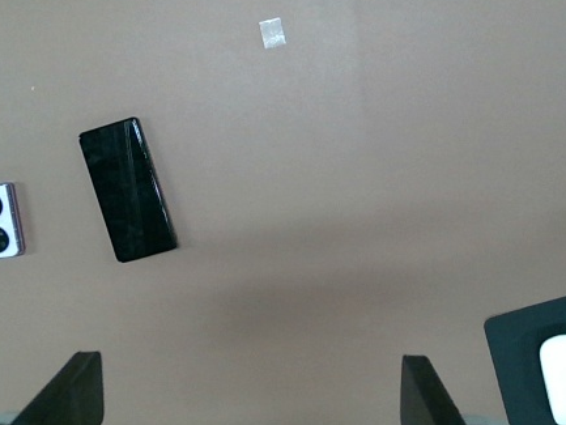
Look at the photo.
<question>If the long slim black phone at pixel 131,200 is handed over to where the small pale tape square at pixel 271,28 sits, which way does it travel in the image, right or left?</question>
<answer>right</answer>
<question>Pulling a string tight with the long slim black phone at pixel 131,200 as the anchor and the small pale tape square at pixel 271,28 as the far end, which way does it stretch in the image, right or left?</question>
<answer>right</answer>
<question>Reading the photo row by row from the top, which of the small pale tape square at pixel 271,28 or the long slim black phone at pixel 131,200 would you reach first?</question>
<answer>the small pale tape square</answer>
